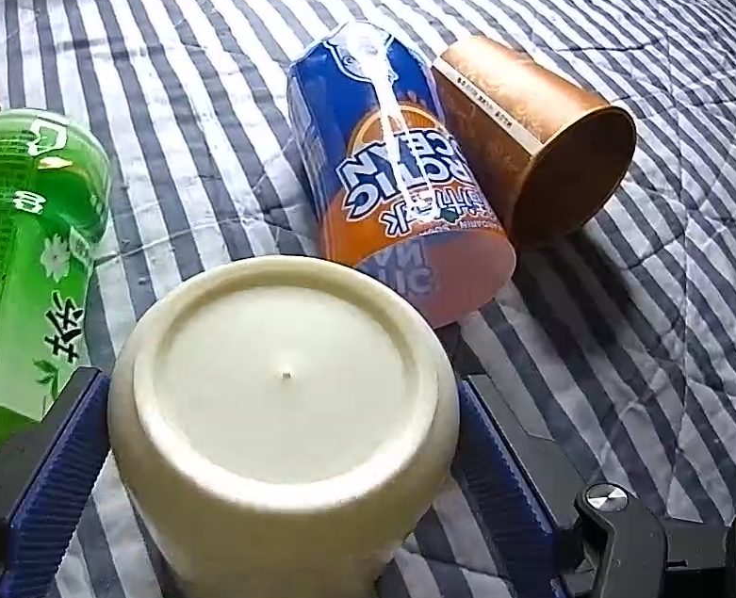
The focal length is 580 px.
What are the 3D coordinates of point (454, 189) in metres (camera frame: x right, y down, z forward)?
(0.029, -0.035, 0.188)

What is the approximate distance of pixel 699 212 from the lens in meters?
0.289

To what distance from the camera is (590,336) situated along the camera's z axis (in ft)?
0.780

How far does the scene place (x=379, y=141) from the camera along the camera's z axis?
0.199m

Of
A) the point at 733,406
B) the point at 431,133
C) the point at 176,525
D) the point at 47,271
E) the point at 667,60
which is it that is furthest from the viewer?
the point at 667,60

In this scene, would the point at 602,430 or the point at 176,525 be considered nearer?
the point at 176,525

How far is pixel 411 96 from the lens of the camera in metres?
0.212

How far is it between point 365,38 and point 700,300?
204mm

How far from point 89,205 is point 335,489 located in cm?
14.9

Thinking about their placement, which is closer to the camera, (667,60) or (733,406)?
(733,406)

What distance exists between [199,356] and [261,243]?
0.449ft

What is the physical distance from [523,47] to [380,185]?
22.6 cm

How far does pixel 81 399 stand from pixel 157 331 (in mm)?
21

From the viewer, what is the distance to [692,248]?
0.900ft

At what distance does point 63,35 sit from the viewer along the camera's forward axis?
0.303 m

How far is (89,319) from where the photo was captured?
209 millimetres

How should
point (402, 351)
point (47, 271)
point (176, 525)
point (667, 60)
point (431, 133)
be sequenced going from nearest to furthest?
point (176, 525), point (402, 351), point (47, 271), point (431, 133), point (667, 60)

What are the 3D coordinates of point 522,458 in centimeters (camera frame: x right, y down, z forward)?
(2.6, 2.7, 9.3)

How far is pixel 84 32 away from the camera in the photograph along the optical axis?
305 millimetres

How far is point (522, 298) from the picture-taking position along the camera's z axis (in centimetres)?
24.3

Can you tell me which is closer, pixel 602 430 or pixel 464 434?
pixel 464 434

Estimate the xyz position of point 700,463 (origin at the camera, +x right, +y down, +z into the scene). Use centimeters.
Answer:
(14.3, 7.4, 21.2)

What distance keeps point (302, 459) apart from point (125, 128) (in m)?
0.230
